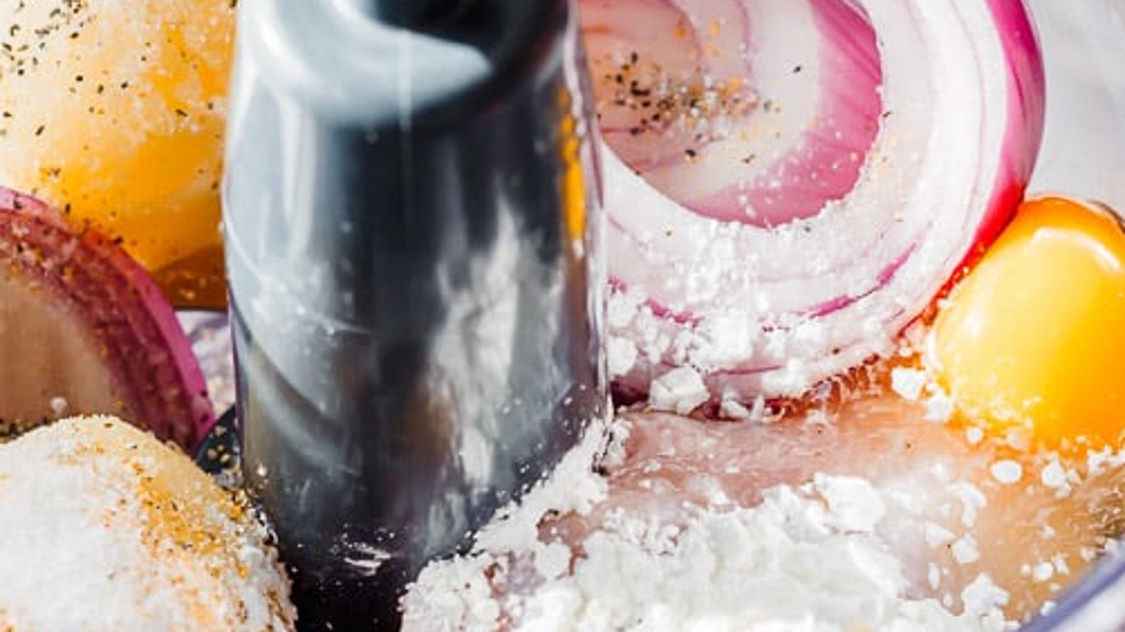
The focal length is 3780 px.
Which has the larger distance to the camera, the red onion slice near x=787, y=84 or the point at x=693, y=630? the red onion slice near x=787, y=84
Estimate the camera's range to the raw egg yolk near x=1052, y=332. Give it in mm. 421 millimeters
Ranking the point at x=803, y=344 and the point at x=391, y=30 by distance from the camera, which comes out farther? the point at x=803, y=344
What's the depth to the point at x=664, y=200? Give it in mm. 450 millimeters
